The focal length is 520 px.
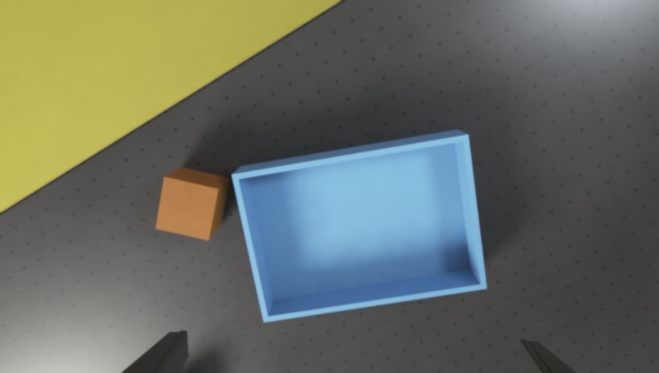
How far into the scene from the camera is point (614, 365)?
36.7cm

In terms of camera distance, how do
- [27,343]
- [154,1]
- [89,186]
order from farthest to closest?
[154,1]
[27,343]
[89,186]

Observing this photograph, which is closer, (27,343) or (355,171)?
(355,171)

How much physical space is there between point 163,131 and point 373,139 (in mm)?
136

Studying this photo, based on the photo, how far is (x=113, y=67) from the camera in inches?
45.29

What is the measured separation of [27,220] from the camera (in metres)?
0.355

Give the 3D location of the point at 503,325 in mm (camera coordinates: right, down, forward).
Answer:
(120, 96, 362)

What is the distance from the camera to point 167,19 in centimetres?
112.6

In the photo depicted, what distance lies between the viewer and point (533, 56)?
0.324 m

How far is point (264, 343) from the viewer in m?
0.370

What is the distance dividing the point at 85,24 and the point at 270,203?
995mm

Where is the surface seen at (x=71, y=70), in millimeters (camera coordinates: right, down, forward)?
(-570, -256, 1154)

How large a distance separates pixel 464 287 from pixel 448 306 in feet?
0.130

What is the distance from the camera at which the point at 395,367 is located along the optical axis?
1.218 ft

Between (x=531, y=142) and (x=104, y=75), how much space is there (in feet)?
3.456

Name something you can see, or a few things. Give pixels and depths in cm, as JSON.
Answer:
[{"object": "block", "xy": [192, 203], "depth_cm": 31.5}, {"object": "tray", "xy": [362, 225], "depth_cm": 34.7}]

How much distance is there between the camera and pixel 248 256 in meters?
0.356

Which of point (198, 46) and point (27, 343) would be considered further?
point (198, 46)
